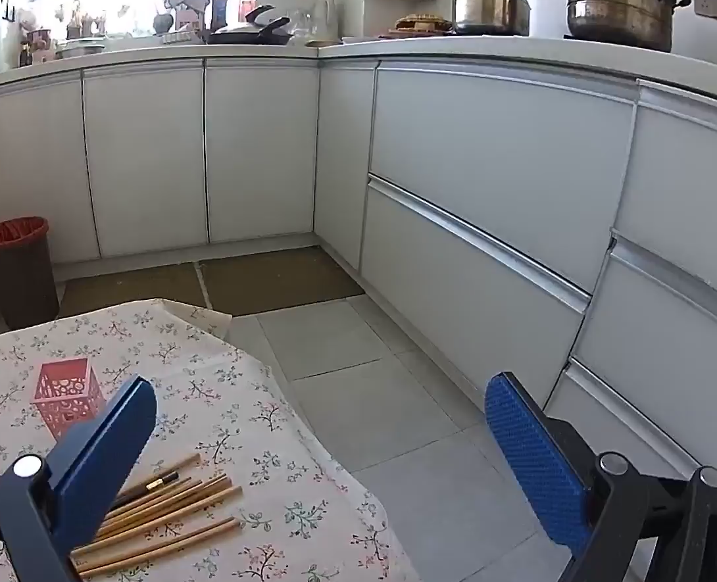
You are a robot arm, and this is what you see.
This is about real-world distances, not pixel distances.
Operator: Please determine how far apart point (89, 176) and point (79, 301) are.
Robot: 16.3 inches
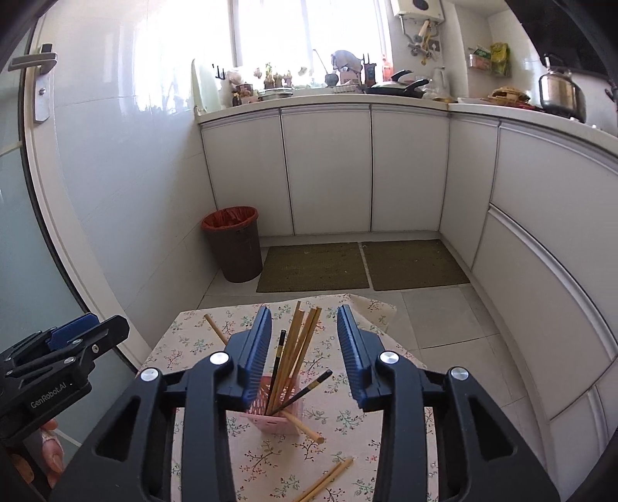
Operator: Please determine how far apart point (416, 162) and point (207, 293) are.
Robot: 46.5 inches
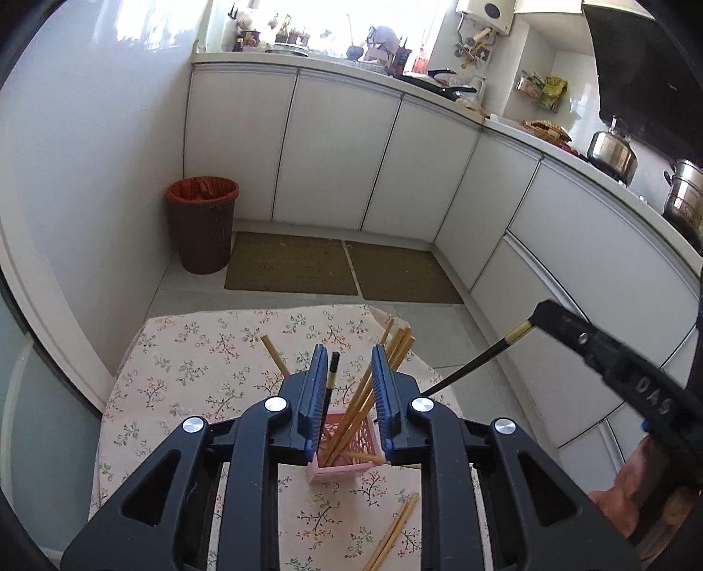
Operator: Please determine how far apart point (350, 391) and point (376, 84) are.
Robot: 39.2 inches
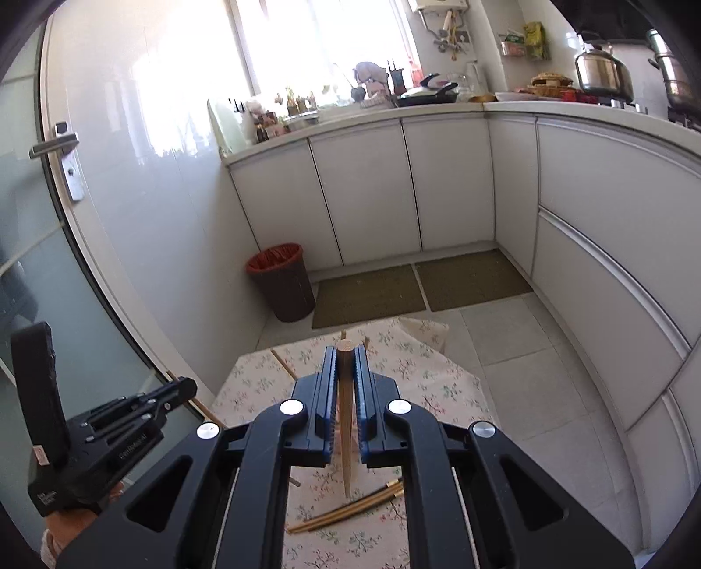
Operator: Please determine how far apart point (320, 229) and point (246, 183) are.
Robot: 16.6 inches
